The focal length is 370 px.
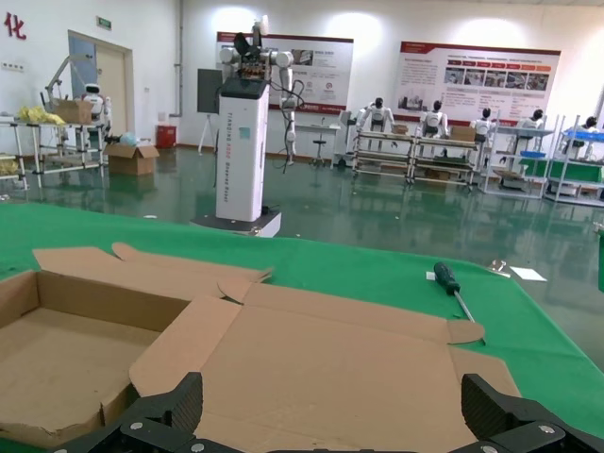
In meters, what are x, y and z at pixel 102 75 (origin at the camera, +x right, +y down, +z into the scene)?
(-3.101, -2.351, 5.630)

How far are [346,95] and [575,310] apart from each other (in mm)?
4982

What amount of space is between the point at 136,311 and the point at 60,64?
19.762ft

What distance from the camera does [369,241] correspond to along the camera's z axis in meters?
3.309

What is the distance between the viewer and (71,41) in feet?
16.804

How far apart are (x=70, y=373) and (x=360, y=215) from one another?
3782 mm

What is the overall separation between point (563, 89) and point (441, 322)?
696.9 cm

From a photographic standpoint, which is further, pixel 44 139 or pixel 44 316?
pixel 44 139

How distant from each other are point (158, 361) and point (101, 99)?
5670 millimetres

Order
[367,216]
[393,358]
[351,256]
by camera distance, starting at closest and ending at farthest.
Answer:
1. [393,358]
2. [351,256]
3. [367,216]

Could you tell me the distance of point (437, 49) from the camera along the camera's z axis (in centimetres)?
596.7

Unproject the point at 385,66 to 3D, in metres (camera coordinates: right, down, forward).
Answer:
(1.368, -2.726, 6.182)

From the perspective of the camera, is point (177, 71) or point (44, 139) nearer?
point (44, 139)

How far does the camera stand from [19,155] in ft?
14.178

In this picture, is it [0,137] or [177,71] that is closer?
[0,137]

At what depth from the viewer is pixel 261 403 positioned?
315mm

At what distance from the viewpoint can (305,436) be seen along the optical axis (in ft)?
0.940

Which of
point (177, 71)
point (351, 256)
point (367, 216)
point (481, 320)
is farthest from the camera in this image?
point (177, 71)

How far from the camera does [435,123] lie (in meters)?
5.812

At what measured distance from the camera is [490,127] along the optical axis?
5.702m

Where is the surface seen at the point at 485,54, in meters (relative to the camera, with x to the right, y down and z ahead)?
(2.904, -2.793, 5.857)

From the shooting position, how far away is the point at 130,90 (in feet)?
19.971

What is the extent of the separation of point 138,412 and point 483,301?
2.053 ft
